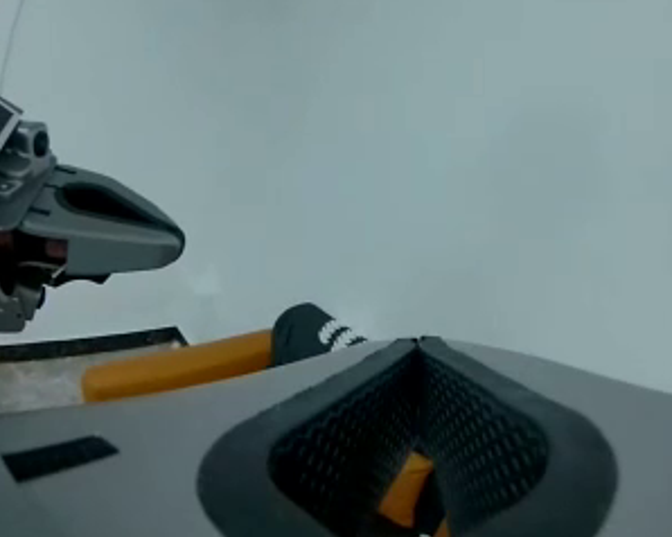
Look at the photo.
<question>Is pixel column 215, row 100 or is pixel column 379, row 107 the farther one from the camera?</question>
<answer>My answer is pixel column 215, row 100.</answer>
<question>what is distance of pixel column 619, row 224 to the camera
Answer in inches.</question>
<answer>Pixel column 619, row 224 sits about 19.4in away.</answer>
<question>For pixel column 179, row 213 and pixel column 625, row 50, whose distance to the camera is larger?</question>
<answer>Pixel column 179, row 213 is more distant.</answer>
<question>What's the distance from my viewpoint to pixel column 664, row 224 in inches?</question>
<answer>Close to 16.9in.</answer>
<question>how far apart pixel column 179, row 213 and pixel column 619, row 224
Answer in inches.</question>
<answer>Somewhere around 67.0in.</answer>
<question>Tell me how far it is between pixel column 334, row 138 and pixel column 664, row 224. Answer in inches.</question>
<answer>Just about 34.4in.</answer>
